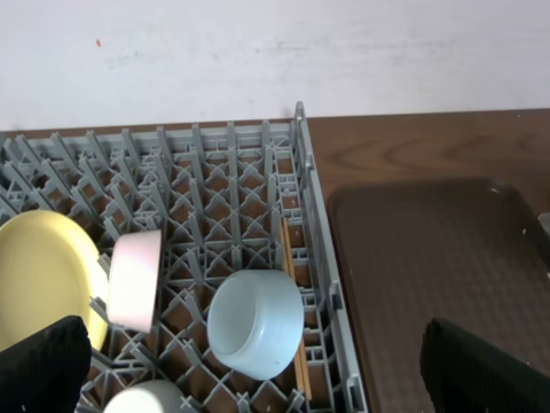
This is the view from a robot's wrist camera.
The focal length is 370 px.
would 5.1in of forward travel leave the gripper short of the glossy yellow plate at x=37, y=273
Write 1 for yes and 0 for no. 1
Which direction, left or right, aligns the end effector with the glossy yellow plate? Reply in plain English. Left, as far as I can tell.
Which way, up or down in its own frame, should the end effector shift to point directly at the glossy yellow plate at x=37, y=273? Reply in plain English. Move down.
